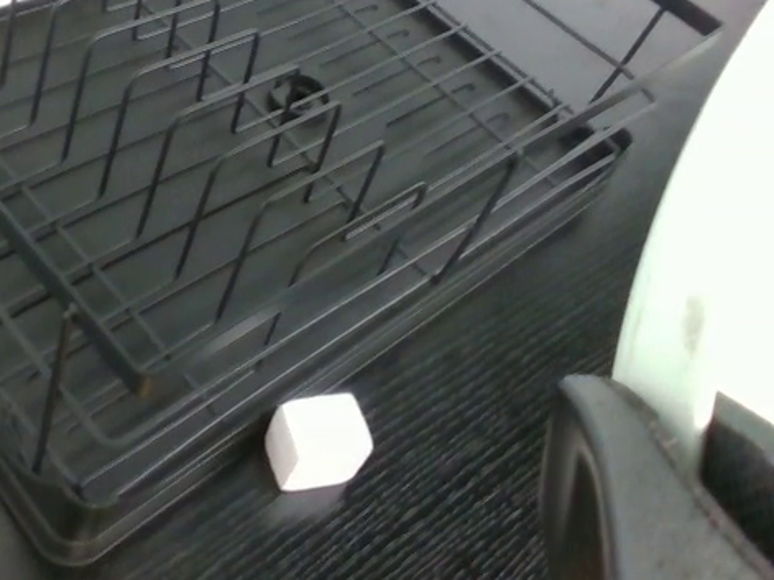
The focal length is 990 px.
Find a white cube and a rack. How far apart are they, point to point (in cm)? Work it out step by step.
White cube: pixel (317, 441), depth ≈ 43.0 cm
Rack: pixel (137, 173), depth ≈ 55.0 cm
Gap in the image plane ≈ 15.1 cm
Depth gap = 55.0 - 43.0 = 12.0 cm
Distance = sqrt(gap in the image plane^2 + depth gap^2) = sqrt(15.1^2 + 12.0^2) = 19.3 cm
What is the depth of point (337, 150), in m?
0.602
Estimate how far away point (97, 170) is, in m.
0.544
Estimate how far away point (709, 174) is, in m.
0.121
